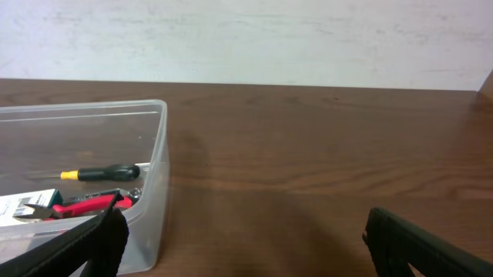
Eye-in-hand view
**Question:** How deep is the screwdriver @ 117,172 relative to the fingertips, in the gripper's pointing direction?
A: 20.5 cm
B: 4.3 cm
C: 9.4 cm
**Answer:** A: 20.5 cm

**Question:** How deep is the container @ 58,138 relative to the fingertips, in the gripper's pointing direction?
A: 36.9 cm
B: 21.8 cm
**Answer:** B: 21.8 cm

**Question:** How deep is the pliers @ 45,214 relative to the fingertips, in the gripper's pointing direction?
A: 4.6 cm
B: 11.9 cm
C: 7.4 cm
D: 2.8 cm
**Answer:** B: 11.9 cm

**Question:** Say whether the container @ 58,138 is left of the gripper.
A: Yes
B: No
**Answer:** A: Yes

